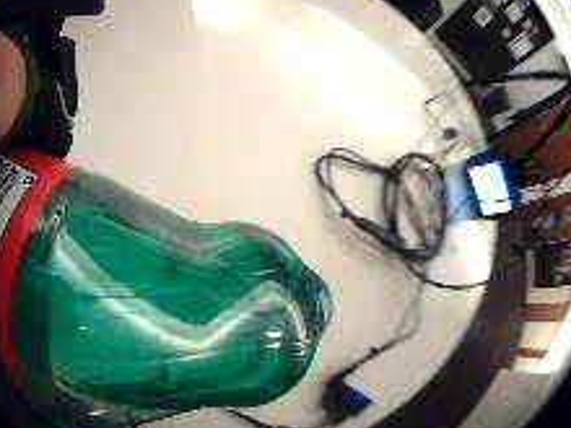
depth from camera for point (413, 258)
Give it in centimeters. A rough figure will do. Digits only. 26
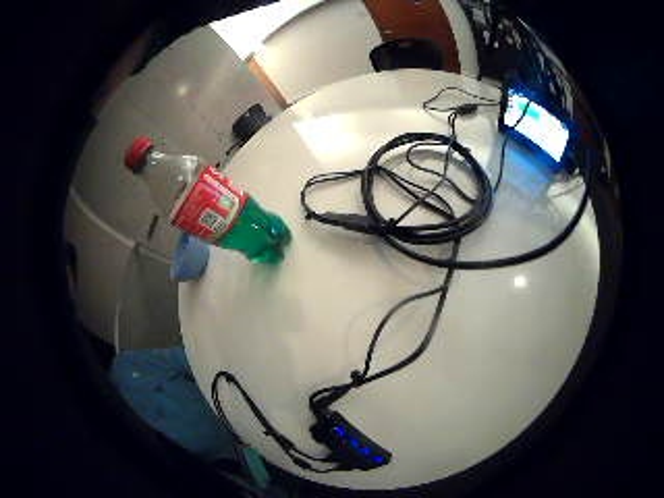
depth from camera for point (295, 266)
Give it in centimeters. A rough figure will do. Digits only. 21
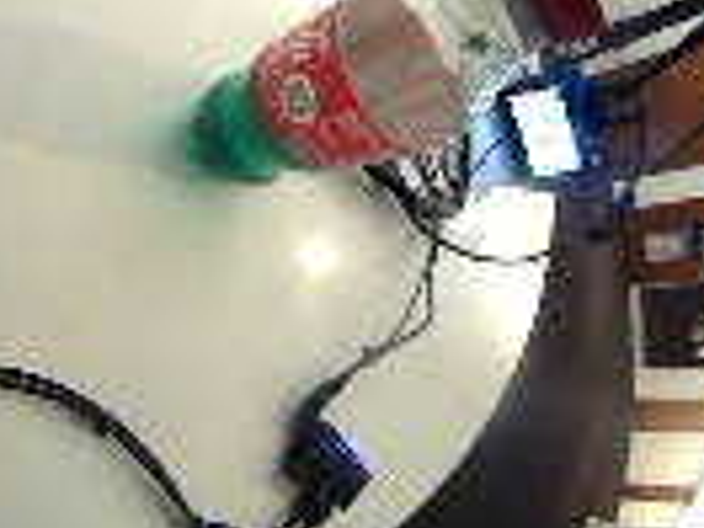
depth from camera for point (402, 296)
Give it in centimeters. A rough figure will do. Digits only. 37
